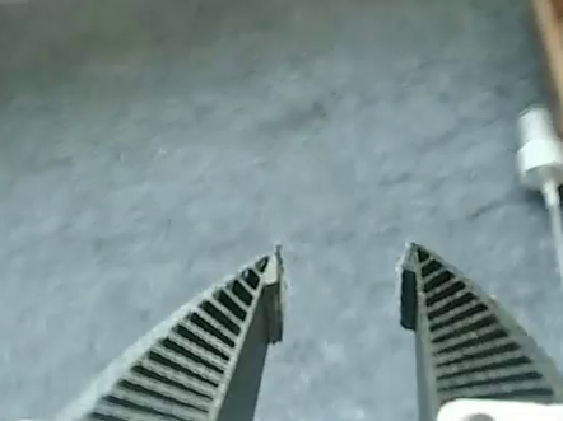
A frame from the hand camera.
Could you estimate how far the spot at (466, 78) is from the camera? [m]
0.33 m or so.
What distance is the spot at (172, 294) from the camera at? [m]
0.33 m, roughly.
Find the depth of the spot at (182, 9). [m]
That's 0.43 m.
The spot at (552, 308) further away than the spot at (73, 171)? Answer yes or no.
No.
